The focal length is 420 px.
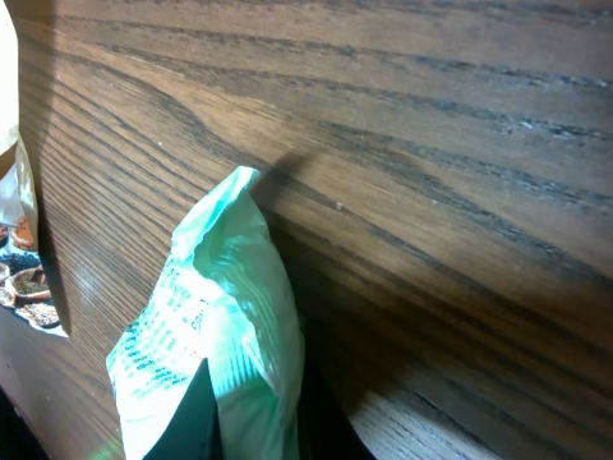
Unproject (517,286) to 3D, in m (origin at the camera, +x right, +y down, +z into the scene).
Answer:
(0.034, 0.009, 0.069)

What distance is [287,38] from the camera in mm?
79

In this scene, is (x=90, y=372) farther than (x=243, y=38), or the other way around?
(x=90, y=372)

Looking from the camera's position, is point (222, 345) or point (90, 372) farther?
point (90, 372)

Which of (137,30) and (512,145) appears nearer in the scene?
(512,145)

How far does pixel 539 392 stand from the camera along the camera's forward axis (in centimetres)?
7.2

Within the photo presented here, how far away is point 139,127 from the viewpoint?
0.116 meters

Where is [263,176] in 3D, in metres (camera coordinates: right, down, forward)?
(-0.010, -0.012, 0.094)

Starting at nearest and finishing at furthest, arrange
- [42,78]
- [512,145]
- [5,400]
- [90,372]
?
[512,145] < [42,78] < [90,372] < [5,400]

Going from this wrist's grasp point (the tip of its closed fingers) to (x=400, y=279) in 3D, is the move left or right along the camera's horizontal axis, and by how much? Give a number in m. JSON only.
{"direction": "right", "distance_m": 0.025}

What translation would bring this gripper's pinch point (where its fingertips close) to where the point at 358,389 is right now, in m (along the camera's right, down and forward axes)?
(0.019, 0.002, 0.002)

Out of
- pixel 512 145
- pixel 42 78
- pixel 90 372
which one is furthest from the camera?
pixel 90 372

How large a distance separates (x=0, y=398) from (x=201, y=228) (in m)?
0.445

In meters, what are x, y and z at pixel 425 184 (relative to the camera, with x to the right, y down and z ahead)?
(0.020, -0.008, 0.072)

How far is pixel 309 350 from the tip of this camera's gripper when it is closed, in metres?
0.012

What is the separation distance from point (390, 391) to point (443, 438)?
0.013 metres

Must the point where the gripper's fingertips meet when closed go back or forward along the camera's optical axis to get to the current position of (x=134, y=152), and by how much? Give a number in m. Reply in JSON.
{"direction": "forward", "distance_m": 0.027}

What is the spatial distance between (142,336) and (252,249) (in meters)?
0.055

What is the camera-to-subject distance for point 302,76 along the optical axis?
0.080 m

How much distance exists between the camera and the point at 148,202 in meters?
0.125

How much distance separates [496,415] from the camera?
0.078 metres

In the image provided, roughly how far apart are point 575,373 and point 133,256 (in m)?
0.127

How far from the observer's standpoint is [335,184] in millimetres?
83

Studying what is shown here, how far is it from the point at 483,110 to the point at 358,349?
0.181 feet

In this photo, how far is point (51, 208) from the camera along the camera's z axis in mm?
174

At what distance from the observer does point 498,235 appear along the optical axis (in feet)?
0.224
